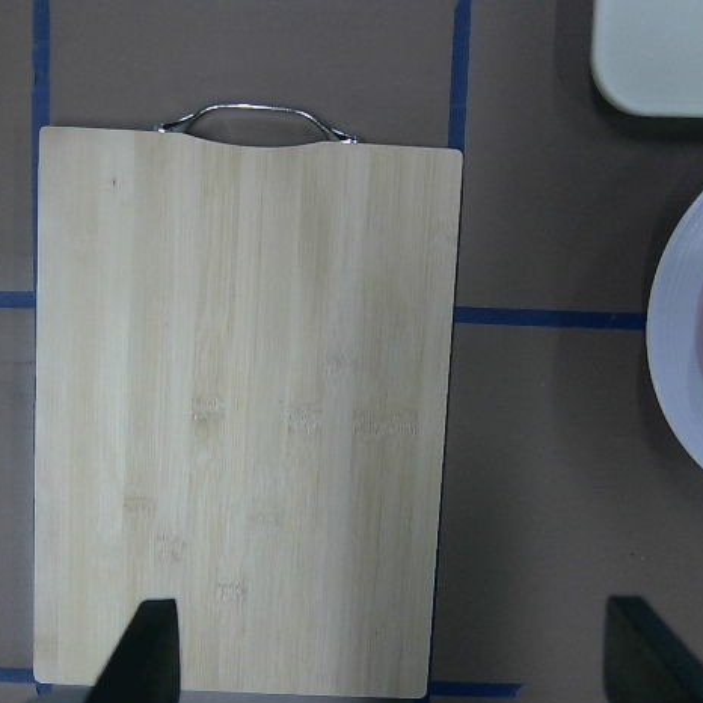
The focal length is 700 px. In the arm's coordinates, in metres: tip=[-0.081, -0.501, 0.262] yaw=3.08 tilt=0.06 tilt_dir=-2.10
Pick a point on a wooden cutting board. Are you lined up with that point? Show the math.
Wooden cutting board: pixel (245, 313)
Where the gripper would land: (345, 433)
Gap right in the picture ≈ -0.058 m
Gap up in the picture ≈ 0.074 m
Picture right, in the arm's axes = (cos(yaw), sin(yaw)) = (cos(3.08), sin(3.08)) = (-0.998, 0.062)
Picture up, in the arm's axes = (-sin(yaw), cos(yaw)) = (-0.062, -0.998)
Move = gap right * picture right + gap up * picture up = -0.058 * (-0.998, 0.062) + 0.074 * (-0.062, -0.998) = (0.053, -0.077) m
Goal = tip + move = (-0.081, -0.501) + (0.053, -0.077) = (-0.028, -0.578) m
Length of the move = sqrt(0.053^2 + (-0.077)^2) = 0.093 m
Lined up (within 0.02 m)? 0.093 >= 0.02, so no
